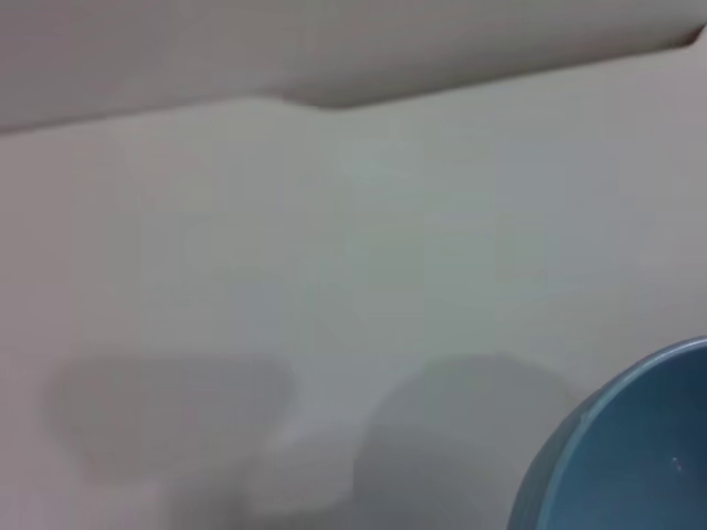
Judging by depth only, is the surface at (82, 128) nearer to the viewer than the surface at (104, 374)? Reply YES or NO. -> NO
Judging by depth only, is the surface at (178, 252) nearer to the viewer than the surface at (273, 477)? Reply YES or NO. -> NO
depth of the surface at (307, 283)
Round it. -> It's 0.34 metres away.
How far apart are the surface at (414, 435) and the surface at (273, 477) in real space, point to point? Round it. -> Somewhere around 0.07 metres.
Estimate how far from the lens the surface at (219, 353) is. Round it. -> That's 0.31 metres.
